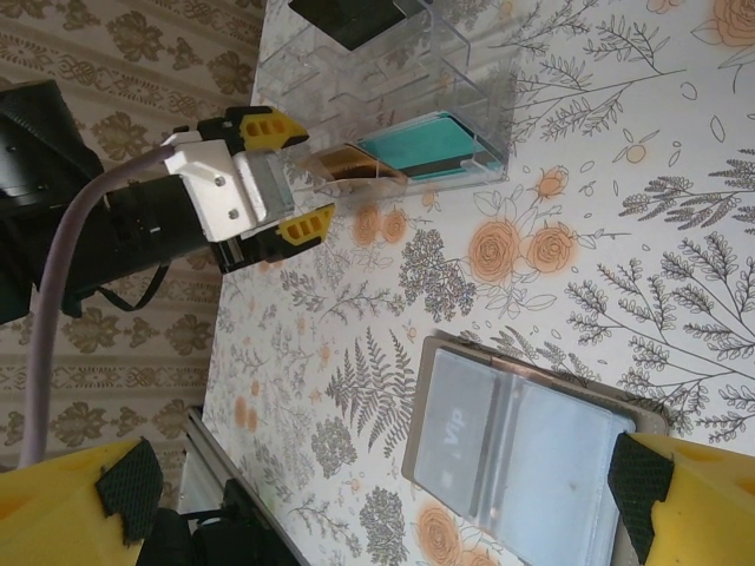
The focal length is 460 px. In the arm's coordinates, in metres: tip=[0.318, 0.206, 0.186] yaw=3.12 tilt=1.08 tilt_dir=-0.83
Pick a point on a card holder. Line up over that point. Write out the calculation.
Card holder: at (555, 473)
Going straight down, the gripper lands at: (702, 421)
Gap right in the picture ≈ -0.069 m
Gap up in the picture ≈ -0.027 m
Picture right, in the arm's axes = (cos(yaw), sin(yaw)) = (cos(3.12), sin(3.12)) = (-1.000, 0.022)
Picture up, in the arm's axes = (-sin(yaw), cos(yaw)) = (-0.022, -1.000)
Move = gap right · picture right + gap up · picture up = -0.069 · (-1.000, 0.022) + (-0.027) · (-0.022, -1.000) = (0.070, 0.025) m
Goal = tip + move = (0.318, 0.206) + (0.070, 0.025) = (0.388, 0.231) m
Length of the move = √(0.070² + 0.025²) = 0.074 m
Lined up before the move (within 0.02 m)? 0.074 ≥ 0.02, so no
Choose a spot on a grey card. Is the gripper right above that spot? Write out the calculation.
Grey card: at (454, 430)
Going straight down, the gripper lands at: (702, 421)
Gap right in the picture ≈ -0.138 m
Gap up in the picture ≈ -0.008 m
Picture right, in the arm's axes = (cos(yaw), sin(yaw)) = (cos(3.12), sin(3.12)) = (-1.000, 0.022)
Picture up, in the arm's axes = (-sin(yaw), cos(yaw)) = (-0.022, -1.000)
Move = gap right · picture right + gap up · picture up = -0.138 · (-1.000, 0.022) + (-0.008) · (-0.022, -1.000) = (0.138, 0.005) m
Goal = tip + move = (0.318, 0.206) + (0.138, 0.005) = (0.456, 0.211) m
Length of the move = √(0.138² + 0.005²) = 0.138 m
Lined up (within 0.02 m)? 0.138 ≥ 0.02, so no
